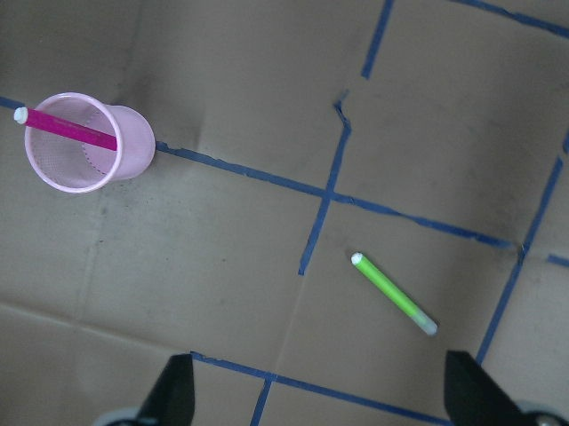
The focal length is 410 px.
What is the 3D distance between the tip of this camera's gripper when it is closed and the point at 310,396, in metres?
0.392

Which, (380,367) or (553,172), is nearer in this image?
(553,172)

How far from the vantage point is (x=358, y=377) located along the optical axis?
1.661 feet

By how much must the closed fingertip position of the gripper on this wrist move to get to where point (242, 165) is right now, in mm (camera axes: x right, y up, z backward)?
(-65, 111, -307)

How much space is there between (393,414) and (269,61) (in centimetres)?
44.9

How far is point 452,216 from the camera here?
0.471 m

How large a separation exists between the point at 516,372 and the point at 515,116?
0.308m

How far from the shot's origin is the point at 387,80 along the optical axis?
0.449 metres

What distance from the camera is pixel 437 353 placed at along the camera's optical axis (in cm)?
49.9

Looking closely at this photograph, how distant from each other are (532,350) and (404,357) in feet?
0.505

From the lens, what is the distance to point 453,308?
1.605 feet

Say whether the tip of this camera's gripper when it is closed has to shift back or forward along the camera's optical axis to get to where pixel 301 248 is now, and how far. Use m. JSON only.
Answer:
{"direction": "forward", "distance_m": 0.322}

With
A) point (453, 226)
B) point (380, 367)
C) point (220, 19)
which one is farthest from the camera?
point (380, 367)

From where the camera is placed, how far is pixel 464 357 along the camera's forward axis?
5.51 inches

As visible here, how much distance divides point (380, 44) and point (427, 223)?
205 millimetres

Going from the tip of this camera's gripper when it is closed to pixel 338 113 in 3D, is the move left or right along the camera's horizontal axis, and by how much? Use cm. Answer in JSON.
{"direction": "right", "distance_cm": 4.3}

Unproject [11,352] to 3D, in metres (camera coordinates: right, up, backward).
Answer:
(-0.349, -0.179, -0.510)

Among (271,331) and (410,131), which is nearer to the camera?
(410,131)

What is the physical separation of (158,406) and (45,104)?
0.347 meters

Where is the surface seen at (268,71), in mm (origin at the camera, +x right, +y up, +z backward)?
(-23, 152, -450)

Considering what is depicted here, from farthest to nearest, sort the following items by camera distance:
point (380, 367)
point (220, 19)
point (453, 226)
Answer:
point (380, 367) > point (453, 226) > point (220, 19)

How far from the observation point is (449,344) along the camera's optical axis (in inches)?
19.56

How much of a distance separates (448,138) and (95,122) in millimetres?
391

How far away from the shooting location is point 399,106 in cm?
45.3

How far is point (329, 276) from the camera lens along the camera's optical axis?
0.486 metres

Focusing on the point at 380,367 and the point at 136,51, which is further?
the point at 380,367

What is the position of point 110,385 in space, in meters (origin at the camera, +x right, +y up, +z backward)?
(-0.225, -0.221, -0.515)
